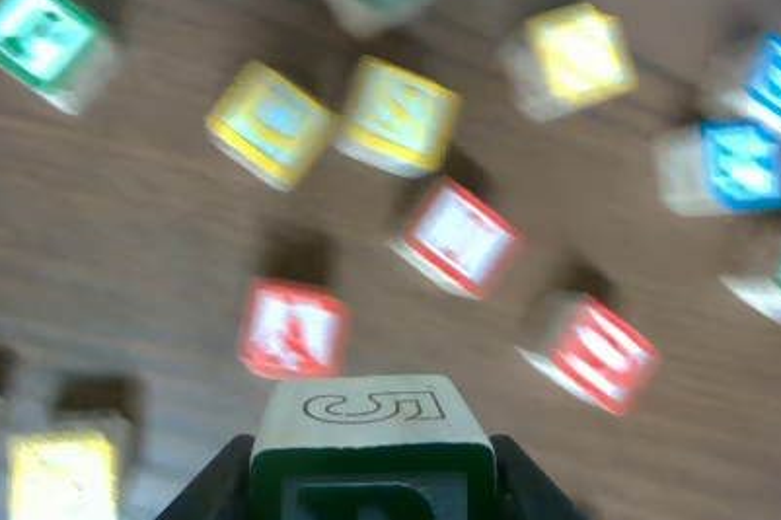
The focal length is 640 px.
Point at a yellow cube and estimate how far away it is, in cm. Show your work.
Pixel: (269, 123)
Opposite edges: (241, 164), (299, 88)
Size in the image = sqrt((299 - 241)**2 + (164 - 88)**2) = 96 px
Real size ~ 3.3 cm
Distance from the camera = focal length * real size / size in the image = 640 * 3.3 / 96 = 22.0 cm
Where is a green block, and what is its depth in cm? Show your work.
Pixel: (372, 462)
Opposite edges: (250, 486), (493, 486)
Size in the image = 493 - 250 = 243 px
Real size ~ 3.0 cm
Distance from the camera = focal length * real size / size in the image = 640 * 3.0 / 243 = 7.9 cm
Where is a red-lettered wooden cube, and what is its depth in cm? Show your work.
Pixel: (460, 238)
Opposite edges: (432, 277), (486, 205)
Size in the image = sqrt((486 - 432)**2 + (277 - 205)**2) = 90 px
Real size ~ 3.2 cm
Distance from the camera = focal length * real size / size in the image = 640 * 3.2 / 90 = 22.8 cm
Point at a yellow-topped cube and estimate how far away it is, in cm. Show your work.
Pixel: (67, 462)
Opposite edges: (10, 485), (117, 485)
Size in the image = 117 - 10 = 107 px
Real size ~ 3.3 cm
Distance from the camera = focal length * real size / size in the image = 640 * 3.3 / 107 = 19.7 cm
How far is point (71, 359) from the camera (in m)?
0.230
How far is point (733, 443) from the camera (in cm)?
28.3
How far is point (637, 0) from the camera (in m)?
0.276
